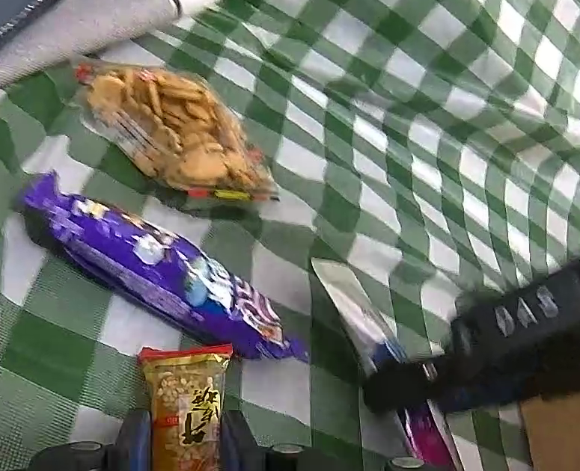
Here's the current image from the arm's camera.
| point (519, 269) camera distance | 18.6 inches |
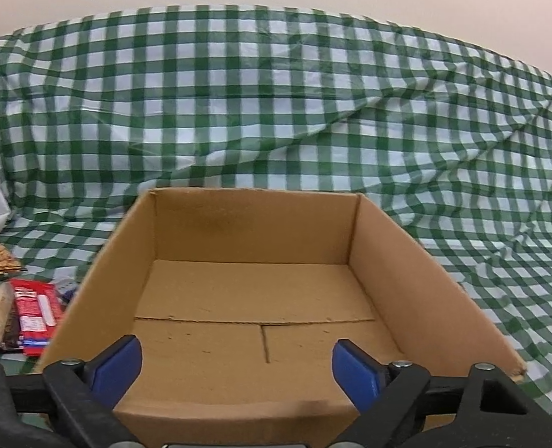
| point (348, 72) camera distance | 27.6 inches |
